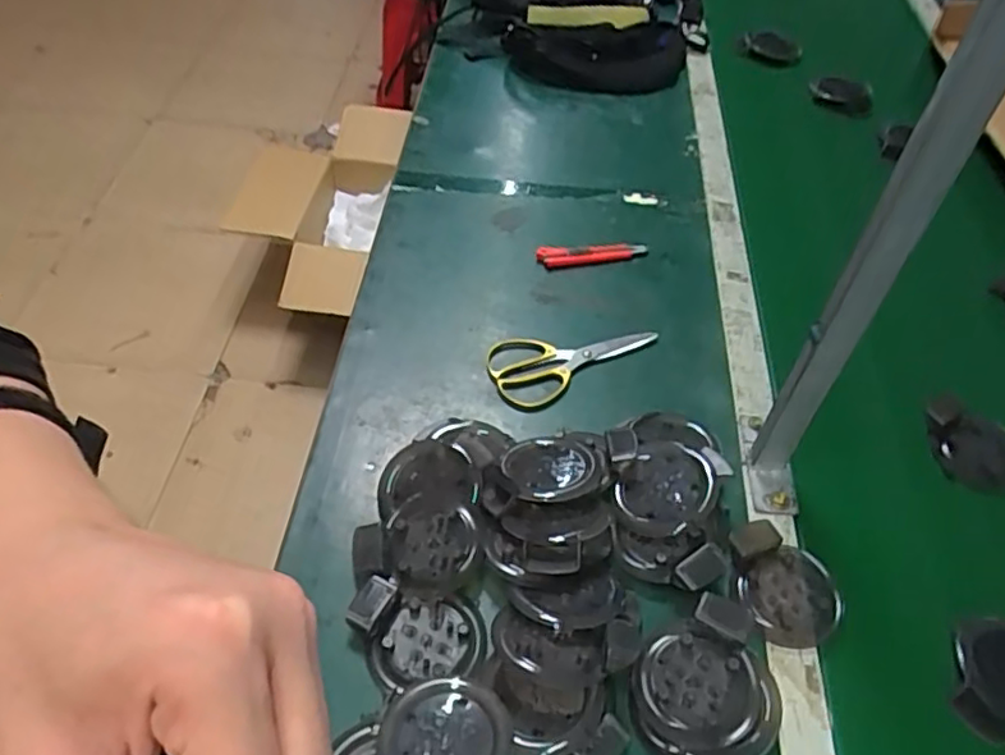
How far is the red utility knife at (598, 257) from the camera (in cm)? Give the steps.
Opposite edges: (534, 257), (646, 253)
True span across the view ≈ 13.2 cm
Span in pixels = √((646 − 534)² + (257 − 253)²) = 112 px
Focal length ≈ 740 px
Depth = focal length × true span ÷ span in pixels = 740 × 13.2 ÷ 112 = 87.2 cm
